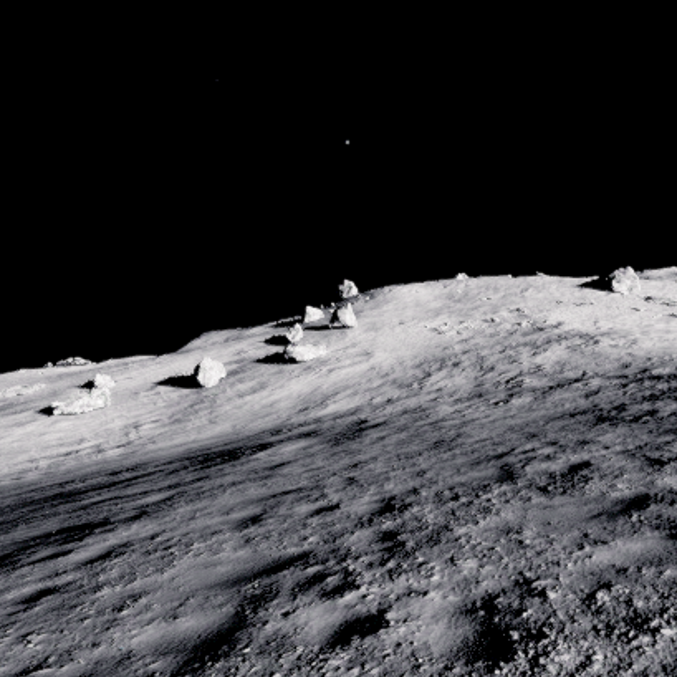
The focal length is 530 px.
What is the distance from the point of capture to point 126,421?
33.6 m

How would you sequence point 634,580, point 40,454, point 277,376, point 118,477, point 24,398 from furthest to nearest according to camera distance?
1. point 24,398
2. point 277,376
3. point 40,454
4. point 118,477
5. point 634,580

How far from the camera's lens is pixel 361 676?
3.63m

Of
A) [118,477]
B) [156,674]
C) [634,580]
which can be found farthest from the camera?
[118,477]

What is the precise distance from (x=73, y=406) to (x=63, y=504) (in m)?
24.4

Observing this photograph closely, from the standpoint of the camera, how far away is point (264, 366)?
4337 cm

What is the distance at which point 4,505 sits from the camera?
14599mm

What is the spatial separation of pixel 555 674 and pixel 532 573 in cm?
158

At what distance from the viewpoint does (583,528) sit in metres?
5.88

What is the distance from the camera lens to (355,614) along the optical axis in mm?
4549

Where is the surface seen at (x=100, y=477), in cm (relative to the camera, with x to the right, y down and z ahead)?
(-810, 469, 1781)

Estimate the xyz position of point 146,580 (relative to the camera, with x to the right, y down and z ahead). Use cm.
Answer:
(-224, 279, 621)

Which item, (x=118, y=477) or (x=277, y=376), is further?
(x=277, y=376)

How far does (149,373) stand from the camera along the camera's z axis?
47.1 m

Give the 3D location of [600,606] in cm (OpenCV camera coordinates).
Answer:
(190, 196, 415)

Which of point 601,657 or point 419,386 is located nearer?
point 601,657

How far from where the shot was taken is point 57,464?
26678 millimetres

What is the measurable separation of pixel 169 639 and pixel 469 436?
10.5 metres

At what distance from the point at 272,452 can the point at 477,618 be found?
43.6 ft

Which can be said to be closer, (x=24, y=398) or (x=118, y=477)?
(x=118, y=477)

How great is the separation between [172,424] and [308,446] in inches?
670

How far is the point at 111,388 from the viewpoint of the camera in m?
43.1

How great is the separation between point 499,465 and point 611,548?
4514 mm
